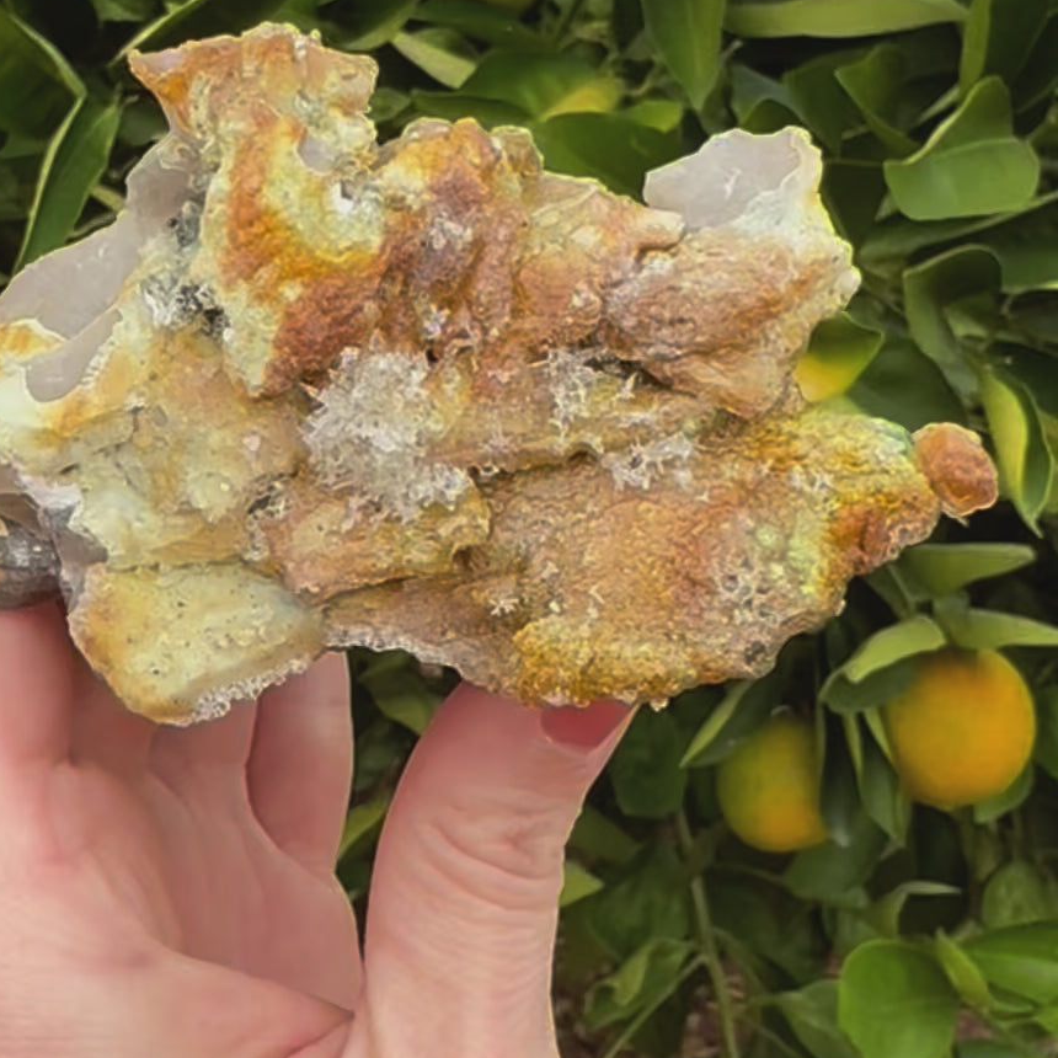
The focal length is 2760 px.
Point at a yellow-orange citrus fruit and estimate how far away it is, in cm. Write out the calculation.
Position in the image: (961, 728)
Edge pixels: (928, 802), (994, 652)
Apparent size = √((994 - 928)² + (802 - 652)²) = 164 px
True size ≈ 6.3 cm
Distance = focal length · true size / apparent size = 2760 · 6.3 / 164 = 106.0 cm
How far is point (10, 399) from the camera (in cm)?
77.7
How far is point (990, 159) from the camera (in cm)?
96.4
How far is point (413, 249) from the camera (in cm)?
76.3
